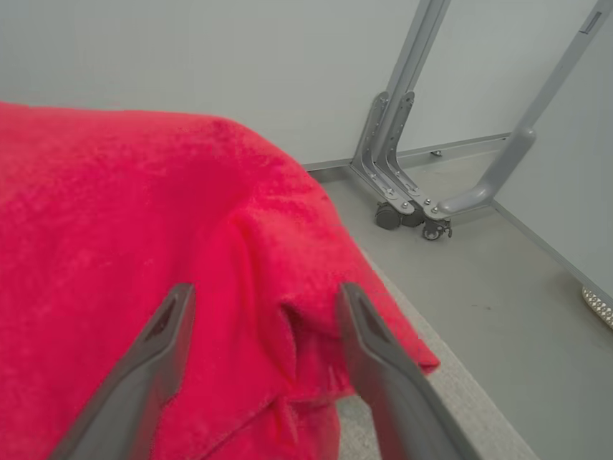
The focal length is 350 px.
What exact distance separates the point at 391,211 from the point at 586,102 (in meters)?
0.361

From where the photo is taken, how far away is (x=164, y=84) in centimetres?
55.7

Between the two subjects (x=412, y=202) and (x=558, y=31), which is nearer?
(x=412, y=202)

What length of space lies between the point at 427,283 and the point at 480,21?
564mm

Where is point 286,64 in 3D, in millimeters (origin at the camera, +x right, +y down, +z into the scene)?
(-39, -293, 650)

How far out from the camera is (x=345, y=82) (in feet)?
2.440

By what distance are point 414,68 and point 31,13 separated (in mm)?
670

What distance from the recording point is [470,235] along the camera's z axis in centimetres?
87.1

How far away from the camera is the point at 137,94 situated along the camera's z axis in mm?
542

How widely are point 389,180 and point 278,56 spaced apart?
0.409 meters

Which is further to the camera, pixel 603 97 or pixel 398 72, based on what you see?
pixel 398 72

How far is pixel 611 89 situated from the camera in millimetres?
610

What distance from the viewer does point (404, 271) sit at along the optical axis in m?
0.720

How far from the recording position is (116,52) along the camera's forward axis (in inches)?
19.36

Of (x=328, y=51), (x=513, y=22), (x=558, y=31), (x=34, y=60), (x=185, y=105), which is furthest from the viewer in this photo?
(x=558, y=31)

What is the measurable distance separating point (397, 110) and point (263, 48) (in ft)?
1.160

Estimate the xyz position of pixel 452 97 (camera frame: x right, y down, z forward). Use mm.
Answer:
(351, -323, 945)

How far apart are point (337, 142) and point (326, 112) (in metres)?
0.092

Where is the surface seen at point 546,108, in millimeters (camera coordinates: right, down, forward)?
(423, -215, 699)

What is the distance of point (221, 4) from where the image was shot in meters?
0.531

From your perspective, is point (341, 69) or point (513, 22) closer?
point (341, 69)

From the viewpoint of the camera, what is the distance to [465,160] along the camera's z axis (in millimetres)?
1189

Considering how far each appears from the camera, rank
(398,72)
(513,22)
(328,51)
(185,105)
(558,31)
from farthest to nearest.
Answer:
(558,31), (513,22), (398,72), (328,51), (185,105)
